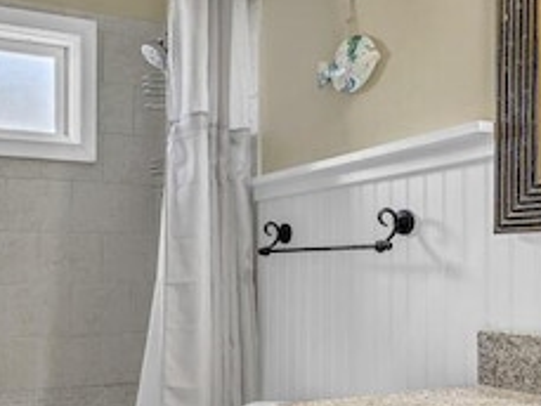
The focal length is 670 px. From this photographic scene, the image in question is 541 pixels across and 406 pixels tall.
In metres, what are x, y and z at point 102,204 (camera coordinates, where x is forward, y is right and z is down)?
(2.73, -0.71, 0.01)

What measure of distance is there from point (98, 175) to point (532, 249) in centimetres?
182

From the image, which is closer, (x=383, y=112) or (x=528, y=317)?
(x=528, y=317)

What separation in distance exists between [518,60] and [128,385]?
1.95 meters

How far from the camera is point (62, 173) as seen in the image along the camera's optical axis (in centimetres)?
265

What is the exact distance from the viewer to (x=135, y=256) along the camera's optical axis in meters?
2.79

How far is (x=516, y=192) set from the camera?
142cm

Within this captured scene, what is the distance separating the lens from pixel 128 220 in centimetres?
279

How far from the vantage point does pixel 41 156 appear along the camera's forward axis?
260 cm

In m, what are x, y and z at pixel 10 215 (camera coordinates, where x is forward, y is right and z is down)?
(2.52, -1.03, 0.05)

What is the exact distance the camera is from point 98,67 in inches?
109

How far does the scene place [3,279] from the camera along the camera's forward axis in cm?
247

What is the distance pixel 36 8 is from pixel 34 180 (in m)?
0.69

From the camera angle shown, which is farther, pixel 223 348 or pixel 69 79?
pixel 69 79

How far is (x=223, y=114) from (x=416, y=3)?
682 mm

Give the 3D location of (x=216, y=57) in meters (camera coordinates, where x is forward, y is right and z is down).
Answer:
(2.17, -0.19, -0.45)

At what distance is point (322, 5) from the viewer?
204cm

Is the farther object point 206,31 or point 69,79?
point 69,79

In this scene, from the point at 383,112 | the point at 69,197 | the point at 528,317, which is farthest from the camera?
the point at 69,197

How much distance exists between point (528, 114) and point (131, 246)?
1.77m

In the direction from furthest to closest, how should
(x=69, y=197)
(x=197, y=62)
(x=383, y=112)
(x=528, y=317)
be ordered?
(x=69, y=197) → (x=197, y=62) → (x=383, y=112) → (x=528, y=317)

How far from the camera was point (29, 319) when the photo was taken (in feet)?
8.24

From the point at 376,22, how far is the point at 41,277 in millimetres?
1564
